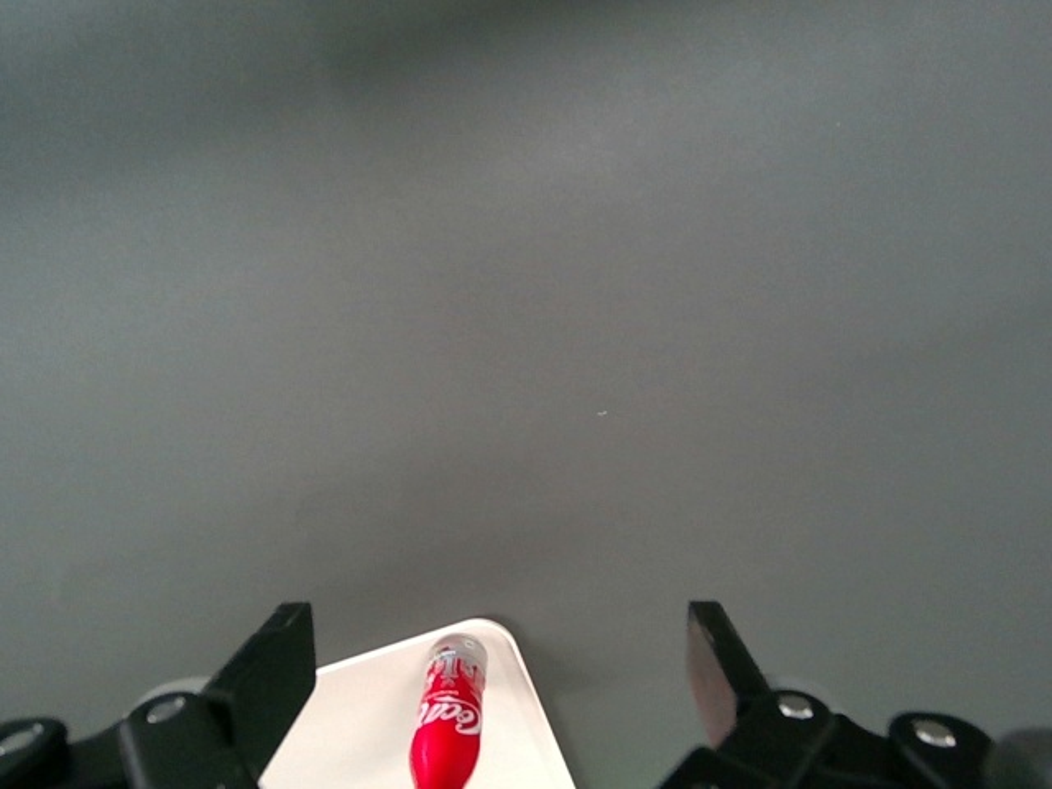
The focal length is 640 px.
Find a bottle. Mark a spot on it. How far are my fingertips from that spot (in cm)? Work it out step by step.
Where the fingertips would meet: at (493, 613), depth ≈ 15.5 cm
Bottle: at (444, 752), depth ≈ 43.3 cm
Ahead = object depth − fingertip depth = 43.3 − 15.5 = 27.8 cm
Right of the fingertips ≈ -5.1 cm
Down from the fingertips ≈ 19.3 cm
Distance = √(ahead² + right² + down²) = √(27.8² + (-5.1)² + 19.3²) = 34.2 cm
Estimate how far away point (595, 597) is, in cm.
54.7
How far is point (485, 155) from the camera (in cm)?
46.5
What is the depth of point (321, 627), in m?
0.543
